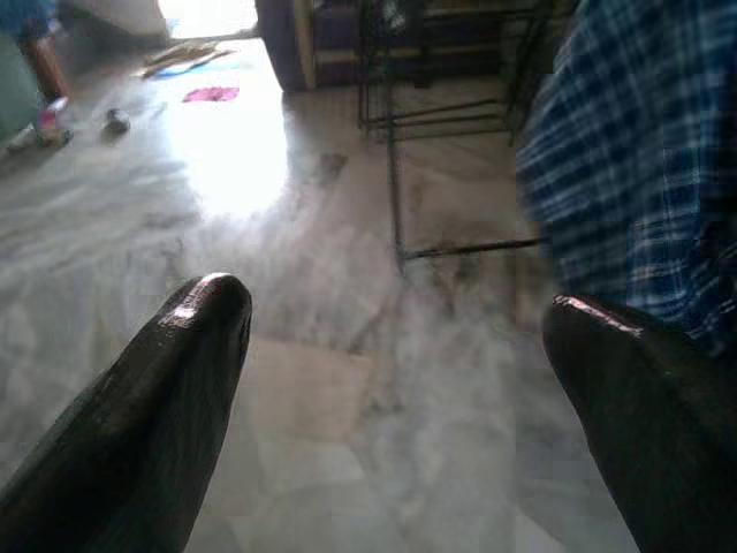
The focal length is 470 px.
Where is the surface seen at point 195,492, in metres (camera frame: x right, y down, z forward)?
(-0.029, 0.035, 0.075)

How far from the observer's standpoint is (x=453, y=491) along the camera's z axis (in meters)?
0.80

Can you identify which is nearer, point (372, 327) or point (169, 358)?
point (169, 358)

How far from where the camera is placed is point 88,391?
0.208 ft

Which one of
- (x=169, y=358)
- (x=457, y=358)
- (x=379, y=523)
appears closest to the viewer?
(x=169, y=358)

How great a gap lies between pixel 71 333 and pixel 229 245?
429mm

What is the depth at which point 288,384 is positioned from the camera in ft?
3.12

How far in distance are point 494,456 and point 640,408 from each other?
0.84 meters

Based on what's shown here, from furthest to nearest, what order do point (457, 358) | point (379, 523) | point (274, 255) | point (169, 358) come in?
point (274, 255), point (457, 358), point (379, 523), point (169, 358)

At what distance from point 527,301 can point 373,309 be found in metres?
0.36

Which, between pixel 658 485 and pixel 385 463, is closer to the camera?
pixel 658 485

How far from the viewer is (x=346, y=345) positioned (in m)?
1.02

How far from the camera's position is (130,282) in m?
1.20

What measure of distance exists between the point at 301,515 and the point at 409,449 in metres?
0.21

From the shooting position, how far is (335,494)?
0.80 meters

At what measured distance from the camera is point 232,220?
1.39 meters

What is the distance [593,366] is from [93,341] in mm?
1185

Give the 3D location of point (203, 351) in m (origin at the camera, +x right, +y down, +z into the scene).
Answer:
(-0.027, 0.012, 0.073)

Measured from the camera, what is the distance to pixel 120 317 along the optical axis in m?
1.11

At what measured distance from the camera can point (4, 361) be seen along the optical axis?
102.0 centimetres

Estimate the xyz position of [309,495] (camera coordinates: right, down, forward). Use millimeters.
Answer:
(-111, 378, 803)

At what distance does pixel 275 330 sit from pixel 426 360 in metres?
0.34

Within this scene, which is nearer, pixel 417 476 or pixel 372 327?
pixel 417 476
